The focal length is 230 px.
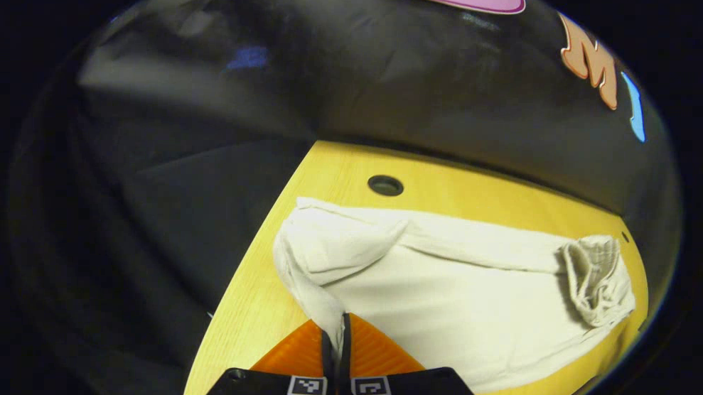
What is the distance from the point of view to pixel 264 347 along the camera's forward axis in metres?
0.118

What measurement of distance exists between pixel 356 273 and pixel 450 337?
101mm

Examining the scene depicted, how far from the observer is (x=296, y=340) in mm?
94

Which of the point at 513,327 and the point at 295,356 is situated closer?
the point at 295,356

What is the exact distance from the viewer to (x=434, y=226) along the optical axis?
0.707 ft

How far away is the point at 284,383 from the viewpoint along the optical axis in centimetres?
5.3

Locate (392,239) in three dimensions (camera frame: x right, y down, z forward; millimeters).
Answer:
(37, 41, 196)

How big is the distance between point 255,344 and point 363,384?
0.105m

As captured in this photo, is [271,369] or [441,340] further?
[441,340]

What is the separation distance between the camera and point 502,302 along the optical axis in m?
0.157

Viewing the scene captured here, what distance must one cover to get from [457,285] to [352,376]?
141mm

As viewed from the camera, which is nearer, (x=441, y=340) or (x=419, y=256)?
(x=441, y=340)

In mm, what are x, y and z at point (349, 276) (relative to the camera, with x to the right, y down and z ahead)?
(-1, 72, 174)

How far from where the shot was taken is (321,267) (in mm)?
167

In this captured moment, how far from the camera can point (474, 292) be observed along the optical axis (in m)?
0.167

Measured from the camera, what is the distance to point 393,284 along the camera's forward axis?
0.169 metres

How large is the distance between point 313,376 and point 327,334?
39mm

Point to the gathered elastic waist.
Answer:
[596,281]
